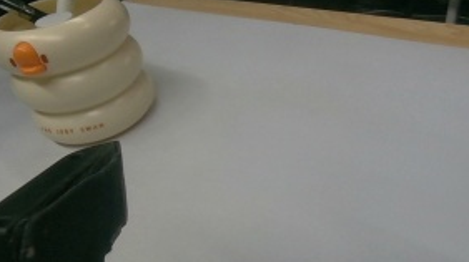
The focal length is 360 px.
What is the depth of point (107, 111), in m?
0.282
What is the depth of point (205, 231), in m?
0.218
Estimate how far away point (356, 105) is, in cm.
29.5
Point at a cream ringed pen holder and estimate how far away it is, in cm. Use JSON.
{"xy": [72, 60], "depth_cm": 24.8}
